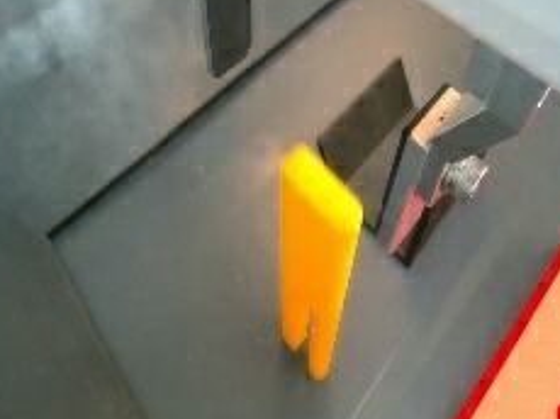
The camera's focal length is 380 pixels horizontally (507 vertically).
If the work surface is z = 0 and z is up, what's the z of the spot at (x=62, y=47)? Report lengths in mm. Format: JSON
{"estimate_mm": 76}
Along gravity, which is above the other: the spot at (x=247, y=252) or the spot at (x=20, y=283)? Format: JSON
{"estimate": "spot at (x=20, y=283)"}
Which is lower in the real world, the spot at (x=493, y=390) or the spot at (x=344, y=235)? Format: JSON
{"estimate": "spot at (x=493, y=390)"}
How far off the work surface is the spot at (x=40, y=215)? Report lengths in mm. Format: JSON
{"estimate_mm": 18}
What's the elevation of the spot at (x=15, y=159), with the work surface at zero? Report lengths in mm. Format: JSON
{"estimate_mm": 46}
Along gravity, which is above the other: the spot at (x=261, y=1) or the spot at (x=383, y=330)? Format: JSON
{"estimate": "spot at (x=261, y=1)"}
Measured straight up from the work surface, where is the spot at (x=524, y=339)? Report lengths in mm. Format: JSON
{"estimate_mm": 50}
